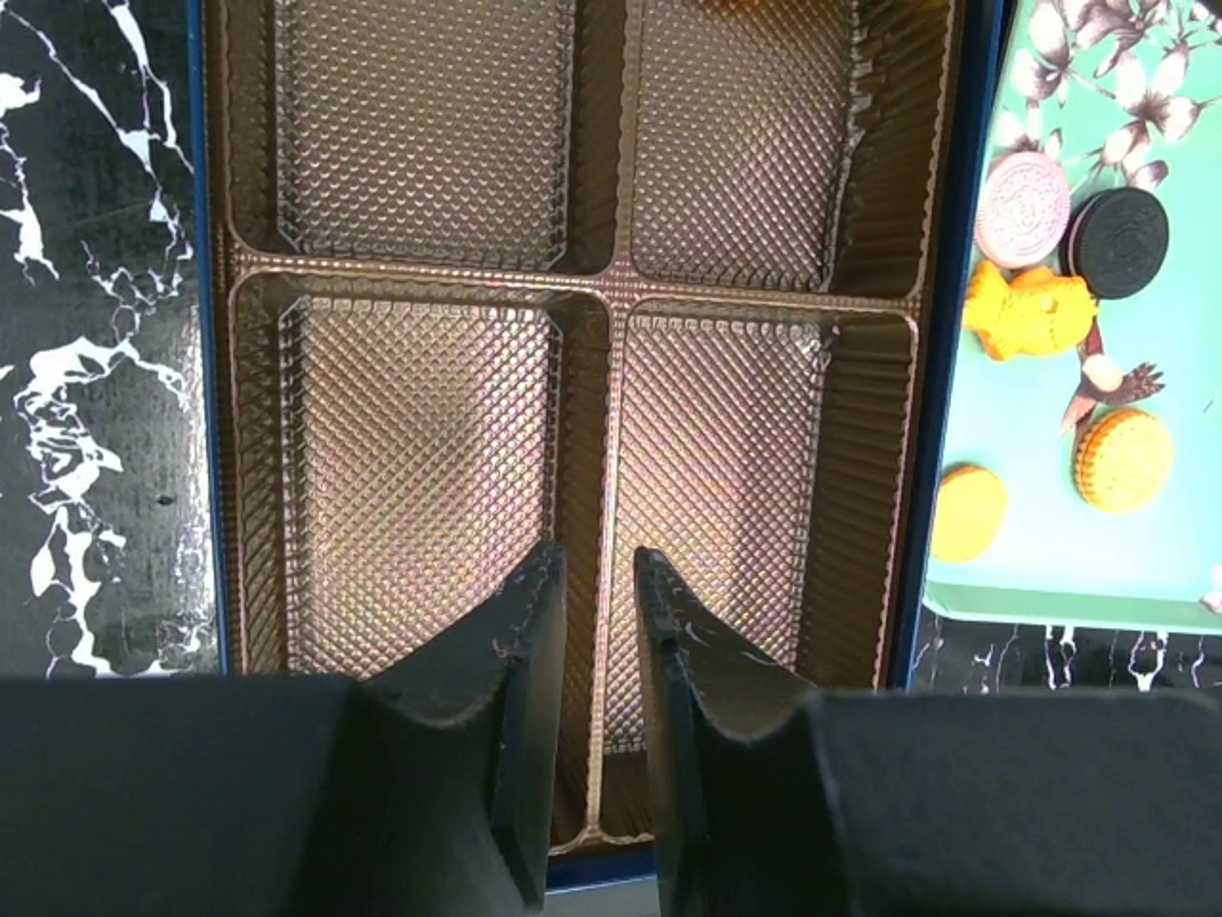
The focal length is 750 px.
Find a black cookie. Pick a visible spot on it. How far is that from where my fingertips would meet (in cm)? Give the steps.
Where the fingertips would meet: pixel (604, 562), depth ≈ 14.9 cm
Black cookie: pixel (1117, 237), depth ≈ 30.5 cm
Ahead = object depth - fingertip depth = 30.5 - 14.9 = 15.6 cm
Right of the fingertips ≈ 21.0 cm
Down from the fingertips ≈ -11.4 cm
Straight-line distance = sqrt(ahead^2 + right^2 + down^2) = sqrt(15.6^2 + 21.0^2 + (-11.4)^2) = 28.5 cm
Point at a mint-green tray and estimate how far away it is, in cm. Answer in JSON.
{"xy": [1110, 81], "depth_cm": 30.2}
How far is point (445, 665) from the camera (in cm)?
8.6
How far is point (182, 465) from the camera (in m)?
0.244
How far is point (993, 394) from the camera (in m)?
0.320
